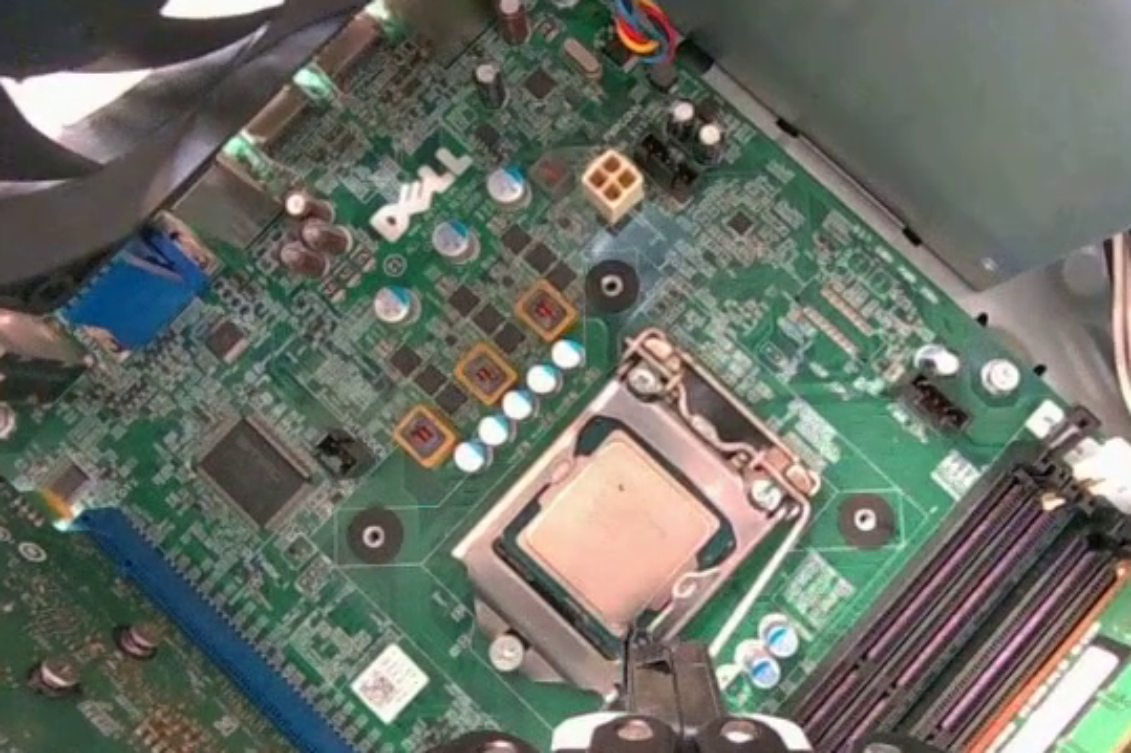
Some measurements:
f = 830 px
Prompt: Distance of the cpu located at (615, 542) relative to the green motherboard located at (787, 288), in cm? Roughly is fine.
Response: 7 cm or so.

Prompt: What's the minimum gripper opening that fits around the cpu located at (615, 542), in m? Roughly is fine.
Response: Roughly 0.03 m.

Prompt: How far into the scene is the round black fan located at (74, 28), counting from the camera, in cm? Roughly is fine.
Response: Its depth is about 10 cm.

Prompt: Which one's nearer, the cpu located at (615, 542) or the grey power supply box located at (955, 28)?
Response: The grey power supply box is nearer.

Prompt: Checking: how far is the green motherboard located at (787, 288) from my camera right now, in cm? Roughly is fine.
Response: Roughly 19 cm.

